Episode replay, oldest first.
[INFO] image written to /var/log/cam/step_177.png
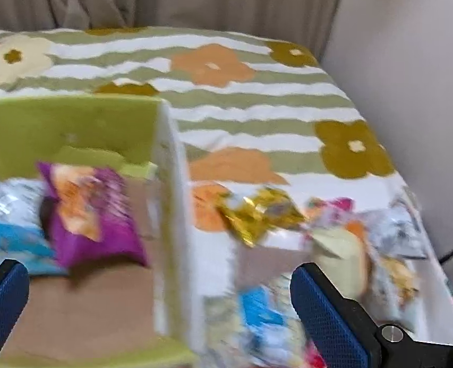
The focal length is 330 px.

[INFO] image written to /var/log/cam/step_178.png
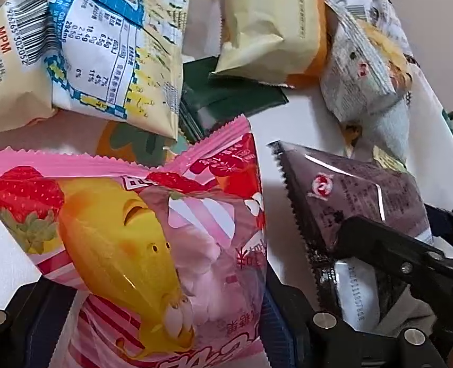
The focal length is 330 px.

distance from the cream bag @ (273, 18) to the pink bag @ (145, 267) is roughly 6.2 inches
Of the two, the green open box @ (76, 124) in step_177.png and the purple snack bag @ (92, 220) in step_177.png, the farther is the green open box.
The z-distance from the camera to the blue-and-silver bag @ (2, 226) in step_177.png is 10.2 inches.
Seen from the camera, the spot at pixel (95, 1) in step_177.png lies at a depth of 39.7 inches.
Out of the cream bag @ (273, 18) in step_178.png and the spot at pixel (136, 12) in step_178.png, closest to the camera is the spot at pixel (136, 12) in step_178.png.
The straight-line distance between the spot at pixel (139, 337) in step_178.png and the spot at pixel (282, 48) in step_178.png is 6.5 inches.
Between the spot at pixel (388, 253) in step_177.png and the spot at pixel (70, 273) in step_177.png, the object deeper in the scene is the spot at pixel (388, 253) in step_177.png.
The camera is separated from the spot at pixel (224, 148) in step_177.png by 31.3 inches.
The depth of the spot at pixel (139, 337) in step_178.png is 3.1 inches.
